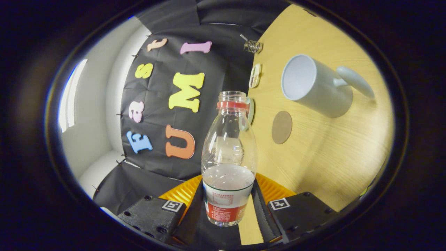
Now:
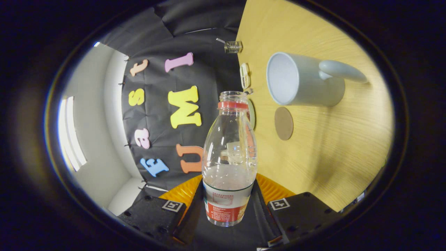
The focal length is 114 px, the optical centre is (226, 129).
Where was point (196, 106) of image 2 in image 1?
[198, 93]
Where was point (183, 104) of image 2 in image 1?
[186, 88]
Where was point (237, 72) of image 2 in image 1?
[248, 71]
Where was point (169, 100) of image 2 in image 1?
[174, 80]
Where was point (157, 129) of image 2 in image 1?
[153, 106]
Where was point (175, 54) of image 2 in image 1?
[195, 40]
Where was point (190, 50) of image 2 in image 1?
[210, 39]
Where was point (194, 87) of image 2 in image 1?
[202, 74]
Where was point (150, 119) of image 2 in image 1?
[150, 94]
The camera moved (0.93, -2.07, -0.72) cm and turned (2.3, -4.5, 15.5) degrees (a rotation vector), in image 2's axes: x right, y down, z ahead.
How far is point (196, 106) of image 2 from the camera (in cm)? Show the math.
Same point in image 1: (198, 93)
Lens distortion: too large to triangulate
Estimated depth: about 83.9 cm
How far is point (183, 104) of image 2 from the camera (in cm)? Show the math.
Same point in image 1: (186, 88)
Lens distortion: too large to triangulate
Estimated depth: about 84.9 cm
